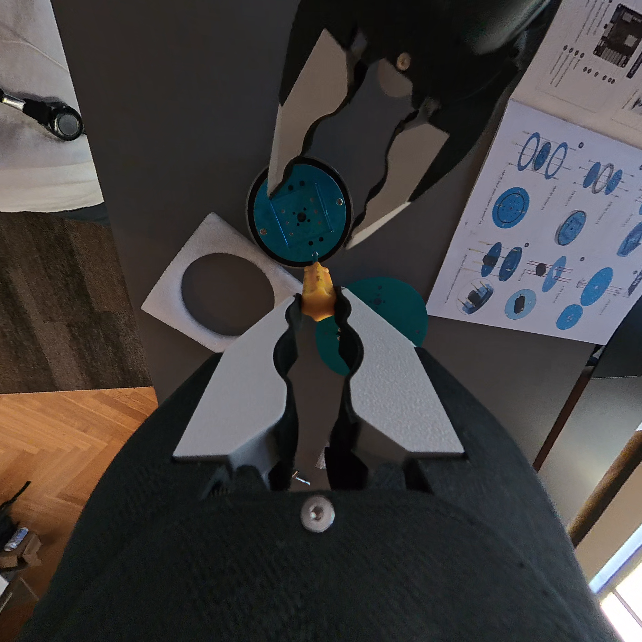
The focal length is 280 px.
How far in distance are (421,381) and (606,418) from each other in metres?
0.604

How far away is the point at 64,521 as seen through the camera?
205.6cm

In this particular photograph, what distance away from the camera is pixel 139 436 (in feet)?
0.224

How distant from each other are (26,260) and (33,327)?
352 mm

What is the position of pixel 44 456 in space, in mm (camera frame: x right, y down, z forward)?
(-1749, 857, 1772)

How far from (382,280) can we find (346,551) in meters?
0.244

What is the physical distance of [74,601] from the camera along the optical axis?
0.044m

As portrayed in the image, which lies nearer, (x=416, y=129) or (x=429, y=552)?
(x=429, y=552)

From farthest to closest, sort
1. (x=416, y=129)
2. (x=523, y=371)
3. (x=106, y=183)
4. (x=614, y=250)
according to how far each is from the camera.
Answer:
1. (x=523, y=371)
2. (x=614, y=250)
3. (x=106, y=183)
4. (x=416, y=129)

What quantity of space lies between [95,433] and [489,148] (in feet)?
7.608

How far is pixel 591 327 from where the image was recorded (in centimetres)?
37.1

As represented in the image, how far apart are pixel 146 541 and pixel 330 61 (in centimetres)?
18.9

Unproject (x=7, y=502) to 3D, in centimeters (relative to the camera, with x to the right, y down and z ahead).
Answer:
(-207.3, 119.6, 185.7)

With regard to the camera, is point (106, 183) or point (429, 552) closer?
point (429, 552)

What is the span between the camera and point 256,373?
0.086 metres

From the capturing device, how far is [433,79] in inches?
4.96

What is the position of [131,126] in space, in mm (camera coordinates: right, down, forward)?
(-148, -152, 218)

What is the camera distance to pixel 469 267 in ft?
1.016

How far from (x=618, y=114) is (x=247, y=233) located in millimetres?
359

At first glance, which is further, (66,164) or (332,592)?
(66,164)

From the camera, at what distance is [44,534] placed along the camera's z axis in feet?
6.872

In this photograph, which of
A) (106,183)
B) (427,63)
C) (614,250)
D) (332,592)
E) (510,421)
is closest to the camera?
(332,592)

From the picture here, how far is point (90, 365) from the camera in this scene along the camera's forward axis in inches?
60.84
